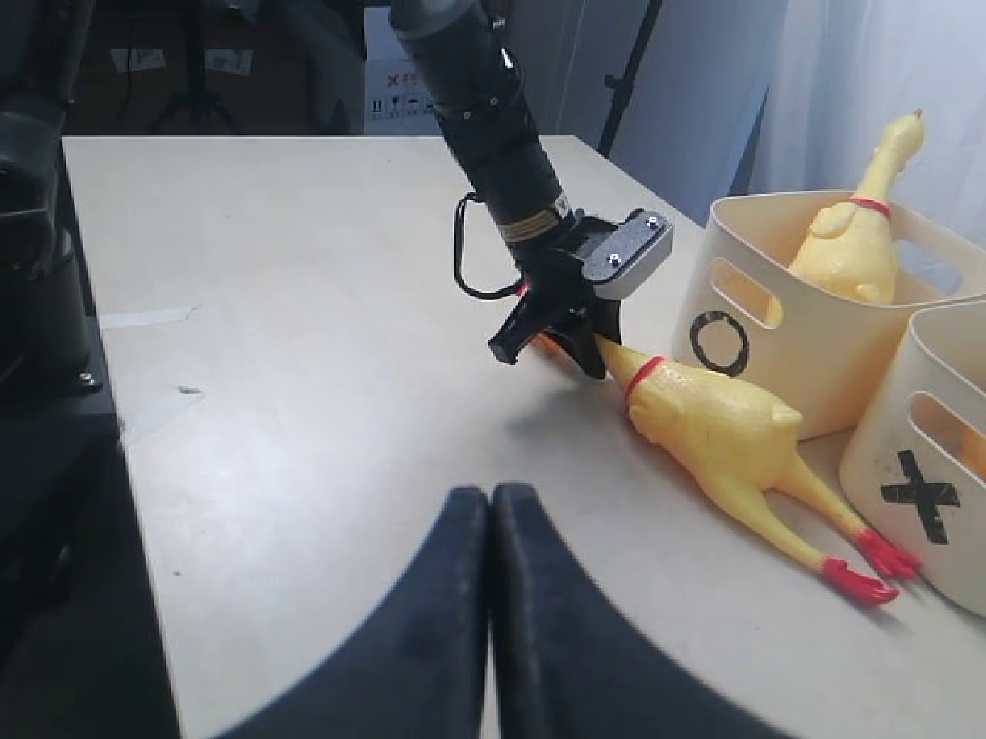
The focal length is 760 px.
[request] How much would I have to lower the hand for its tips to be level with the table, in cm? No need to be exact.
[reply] 28
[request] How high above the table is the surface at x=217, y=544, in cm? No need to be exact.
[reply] 0
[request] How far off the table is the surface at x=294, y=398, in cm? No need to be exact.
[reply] 0
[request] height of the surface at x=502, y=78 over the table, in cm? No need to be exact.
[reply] 25
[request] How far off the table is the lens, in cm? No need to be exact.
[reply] 38
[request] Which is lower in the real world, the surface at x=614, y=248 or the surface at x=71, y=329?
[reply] surface at x=71, y=329
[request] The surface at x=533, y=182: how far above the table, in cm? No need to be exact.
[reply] 18
